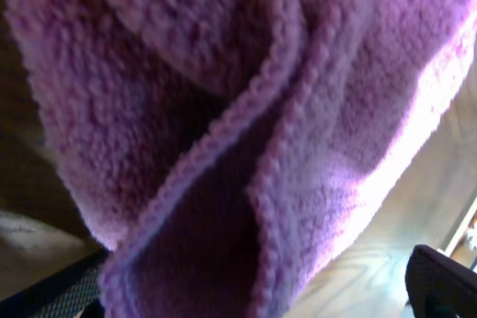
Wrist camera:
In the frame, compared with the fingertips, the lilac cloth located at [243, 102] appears higher.
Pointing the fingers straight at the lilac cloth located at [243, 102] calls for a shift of 0 cm to the left and 5 cm up.
